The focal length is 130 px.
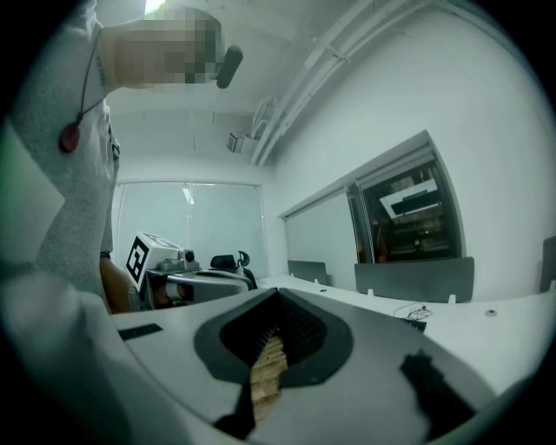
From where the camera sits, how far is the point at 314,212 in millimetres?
1699

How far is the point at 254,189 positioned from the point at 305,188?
104.5cm

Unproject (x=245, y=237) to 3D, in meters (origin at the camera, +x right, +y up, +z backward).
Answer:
(-0.551, -0.239, -2.042)

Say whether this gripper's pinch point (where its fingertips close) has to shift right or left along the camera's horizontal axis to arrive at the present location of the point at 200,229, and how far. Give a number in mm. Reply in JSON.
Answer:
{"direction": "left", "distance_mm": 1184}

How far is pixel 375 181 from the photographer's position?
3.282ft

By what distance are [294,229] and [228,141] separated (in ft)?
6.511

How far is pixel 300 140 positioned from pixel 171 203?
215.6 cm

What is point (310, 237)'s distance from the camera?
1744 millimetres

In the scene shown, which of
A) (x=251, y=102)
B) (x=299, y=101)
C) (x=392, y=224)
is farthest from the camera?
(x=251, y=102)

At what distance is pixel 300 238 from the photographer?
196.3 cm

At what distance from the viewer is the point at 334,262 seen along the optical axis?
53.58 inches

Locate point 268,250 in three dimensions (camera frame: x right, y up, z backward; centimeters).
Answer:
(-18.3, -46.4, -213.5)

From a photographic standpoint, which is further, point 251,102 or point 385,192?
point 251,102

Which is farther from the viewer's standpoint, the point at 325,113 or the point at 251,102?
the point at 251,102

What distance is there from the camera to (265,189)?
235.9 centimetres

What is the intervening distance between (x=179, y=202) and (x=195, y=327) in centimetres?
227.3

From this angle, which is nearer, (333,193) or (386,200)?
(386,200)

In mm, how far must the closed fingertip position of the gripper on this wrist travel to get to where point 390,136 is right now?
1198

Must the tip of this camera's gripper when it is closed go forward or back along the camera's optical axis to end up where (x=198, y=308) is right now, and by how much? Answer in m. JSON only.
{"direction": "back", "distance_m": 0.039}

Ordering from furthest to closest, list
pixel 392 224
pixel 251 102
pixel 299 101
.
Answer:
pixel 251 102, pixel 299 101, pixel 392 224

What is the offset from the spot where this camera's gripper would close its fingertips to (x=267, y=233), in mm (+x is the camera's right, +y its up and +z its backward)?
(-208, -126, -2084)

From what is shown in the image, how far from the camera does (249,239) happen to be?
2.065m

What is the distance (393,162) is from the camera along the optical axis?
2.674 feet

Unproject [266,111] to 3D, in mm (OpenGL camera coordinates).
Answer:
(-202, 1652, -1593)

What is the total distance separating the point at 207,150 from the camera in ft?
6.698

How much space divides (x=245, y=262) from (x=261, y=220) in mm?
927

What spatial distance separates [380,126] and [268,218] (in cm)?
194.1
